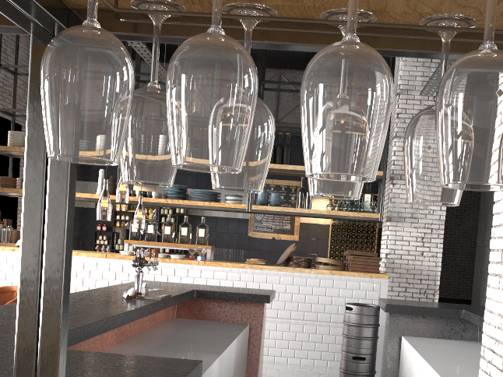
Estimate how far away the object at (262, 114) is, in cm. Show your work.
Edge pixels: (254, 3), (239, 192)
Real size ≈ 28.7 cm
Size in pixels = sqrt((254 - 239)^2 + (192 - 3)^2) = 190 px
Focal length ≈ 690 px
Distance from the camera = focal length * real size / size in pixels = 690 * 28.7 / 190 = 104.2 cm
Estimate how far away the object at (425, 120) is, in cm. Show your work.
Edge pixels: (444, 14), (431, 204)
Real size ≈ 28.5 cm
Size in pixels = sqrt((444 - 431)^2 + (204 - 14)^2) = 190 px
Distance from the camera = focal length * real size / size in pixels = 690 * 28.5 / 190 = 103.5 cm
